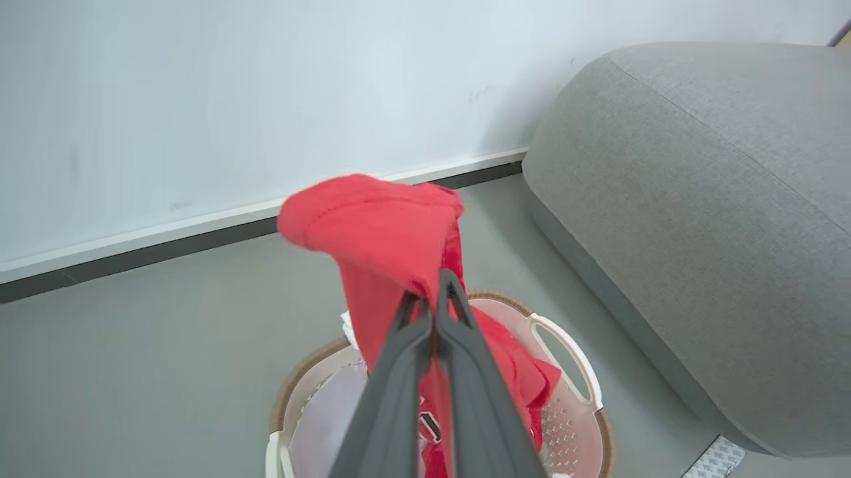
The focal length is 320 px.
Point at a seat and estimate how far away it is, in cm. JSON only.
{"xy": [698, 199], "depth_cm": 35.9}
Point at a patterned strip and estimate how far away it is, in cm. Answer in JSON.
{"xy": [715, 459], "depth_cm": 44.6}
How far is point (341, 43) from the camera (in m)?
0.403
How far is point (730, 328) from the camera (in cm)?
35.6
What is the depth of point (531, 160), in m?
0.572
